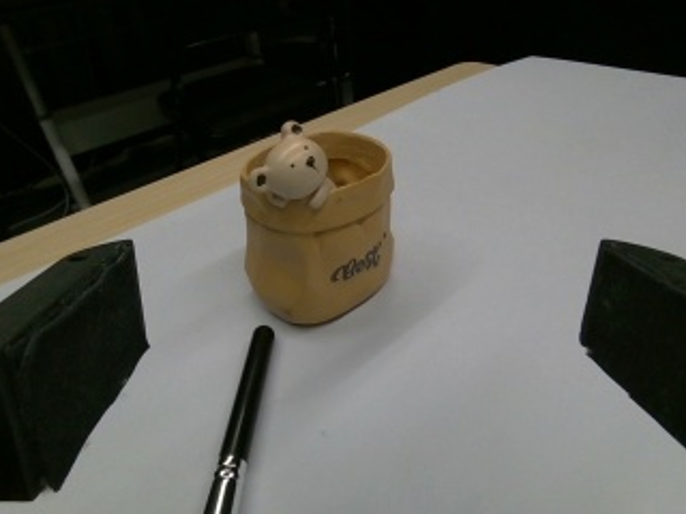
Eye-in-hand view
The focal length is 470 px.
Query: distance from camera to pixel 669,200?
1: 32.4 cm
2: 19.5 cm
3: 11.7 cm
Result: 1
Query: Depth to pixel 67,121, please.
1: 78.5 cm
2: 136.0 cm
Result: 2
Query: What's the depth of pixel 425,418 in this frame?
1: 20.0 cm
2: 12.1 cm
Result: 1
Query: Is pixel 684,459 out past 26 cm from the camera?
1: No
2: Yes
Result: 1
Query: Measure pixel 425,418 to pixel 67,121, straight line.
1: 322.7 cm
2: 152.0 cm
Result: 2
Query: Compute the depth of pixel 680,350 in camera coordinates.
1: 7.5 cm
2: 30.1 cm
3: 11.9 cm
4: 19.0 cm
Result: 1
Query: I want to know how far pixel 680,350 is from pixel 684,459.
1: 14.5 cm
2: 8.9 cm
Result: 1
